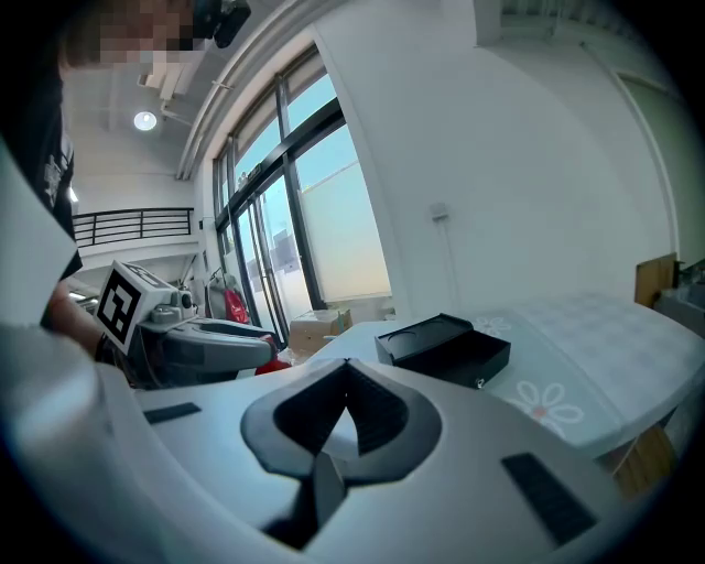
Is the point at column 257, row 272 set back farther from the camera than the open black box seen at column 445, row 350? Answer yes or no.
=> Yes
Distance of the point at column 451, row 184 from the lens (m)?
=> 0.74
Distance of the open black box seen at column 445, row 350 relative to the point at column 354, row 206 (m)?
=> 1.33
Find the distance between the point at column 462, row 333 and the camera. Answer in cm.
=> 37
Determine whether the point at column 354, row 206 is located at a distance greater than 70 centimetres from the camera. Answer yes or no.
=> Yes
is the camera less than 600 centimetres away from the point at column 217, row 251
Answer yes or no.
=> Yes
